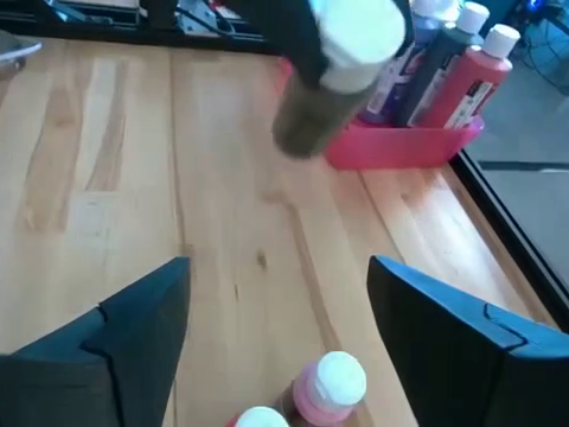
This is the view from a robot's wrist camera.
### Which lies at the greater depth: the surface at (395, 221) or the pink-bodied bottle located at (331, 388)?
The surface at (395, 221).

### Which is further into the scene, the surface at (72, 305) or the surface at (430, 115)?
The surface at (430, 115).

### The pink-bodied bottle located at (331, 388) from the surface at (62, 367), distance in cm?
Around 17.3 centimetres.

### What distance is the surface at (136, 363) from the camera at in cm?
Around 6.7 centimetres.

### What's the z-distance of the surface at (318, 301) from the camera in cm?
Around 34.0 centimetres.

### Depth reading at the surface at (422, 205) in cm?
Around 45.3 centimetres.

